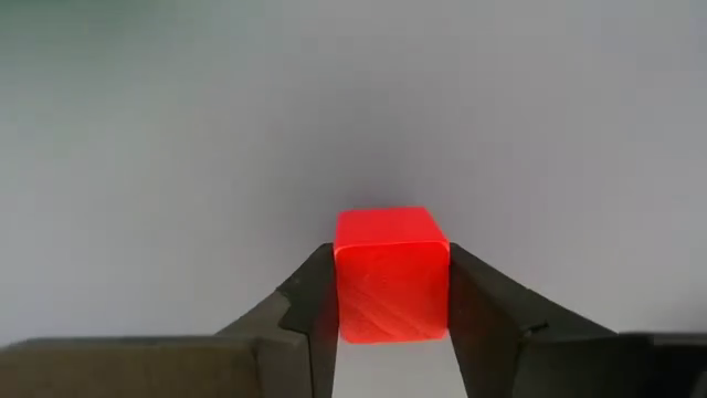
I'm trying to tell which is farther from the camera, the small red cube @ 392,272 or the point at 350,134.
point at 350,134
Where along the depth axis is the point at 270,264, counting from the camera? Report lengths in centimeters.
14
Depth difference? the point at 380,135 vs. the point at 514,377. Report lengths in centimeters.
7
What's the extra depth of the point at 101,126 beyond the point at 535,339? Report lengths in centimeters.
6
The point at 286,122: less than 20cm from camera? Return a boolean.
true
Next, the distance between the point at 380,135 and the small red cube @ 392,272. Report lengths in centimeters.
5
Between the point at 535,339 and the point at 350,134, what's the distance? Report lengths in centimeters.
9
